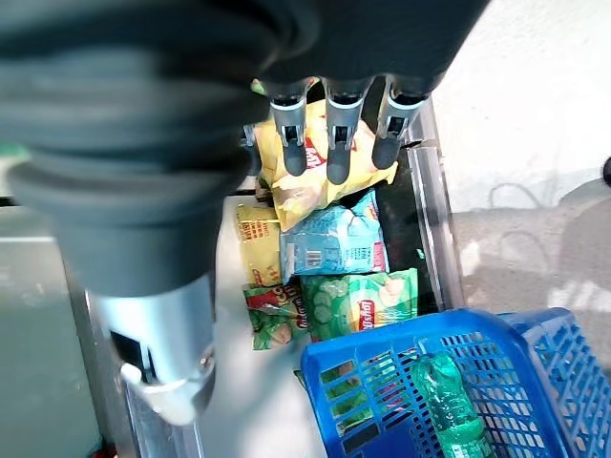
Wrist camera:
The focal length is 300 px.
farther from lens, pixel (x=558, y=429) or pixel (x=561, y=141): Pixel (x=561, y=141).
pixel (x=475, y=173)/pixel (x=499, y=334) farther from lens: Pixel (x=475, y=173).
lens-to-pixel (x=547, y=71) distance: 50cm.
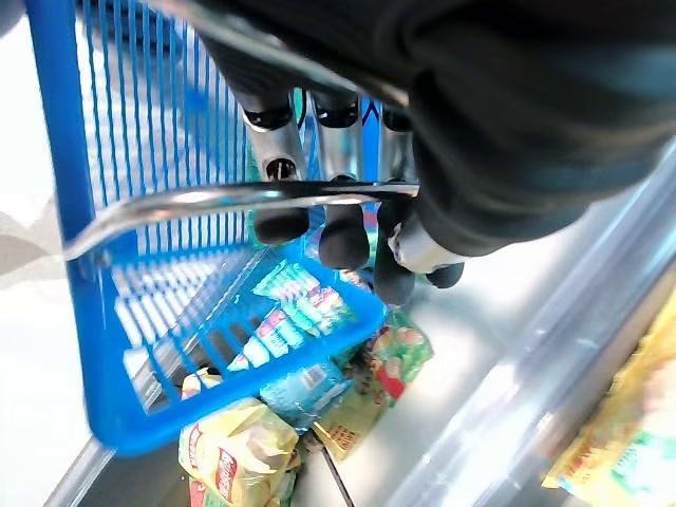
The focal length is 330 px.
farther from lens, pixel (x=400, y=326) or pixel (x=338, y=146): Pixel (x=400, y=326).
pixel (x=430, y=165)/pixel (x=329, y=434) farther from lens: Pixel (x=329, y=434).
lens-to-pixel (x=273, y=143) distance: 12cm.
